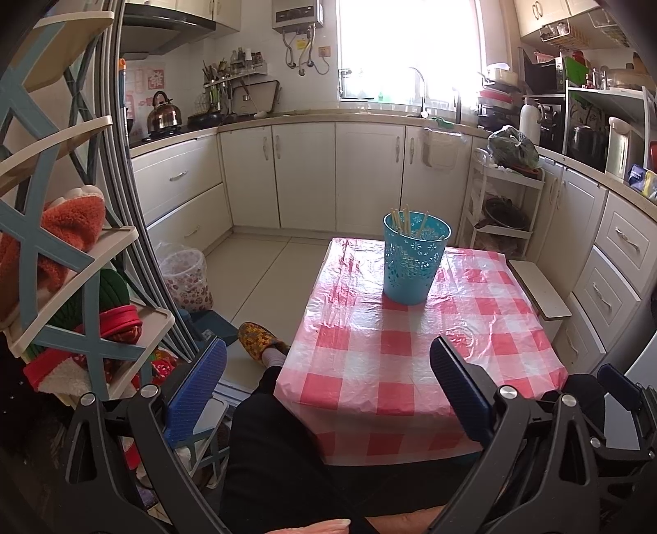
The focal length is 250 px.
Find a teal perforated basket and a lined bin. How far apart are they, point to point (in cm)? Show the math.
Teal perforated basket: at (415, 258), depth ≈ 42.9 cm
Lined bin: at (184, 279), depth ≈ 93.8 cm
Offset in the image plane ≈ 75.3 cm
Depth offset = 93.8 − 42.9 = 50.9 cm
Straight-line distance = √(offset in the image plane² + depth offset²) = √(75.3² + 50.9²) = 90.9 cm
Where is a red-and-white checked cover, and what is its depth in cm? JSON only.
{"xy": [415, 353], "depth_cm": 39.7}
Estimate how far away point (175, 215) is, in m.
1.147
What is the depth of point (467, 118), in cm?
140.9
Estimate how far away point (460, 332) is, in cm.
42.7
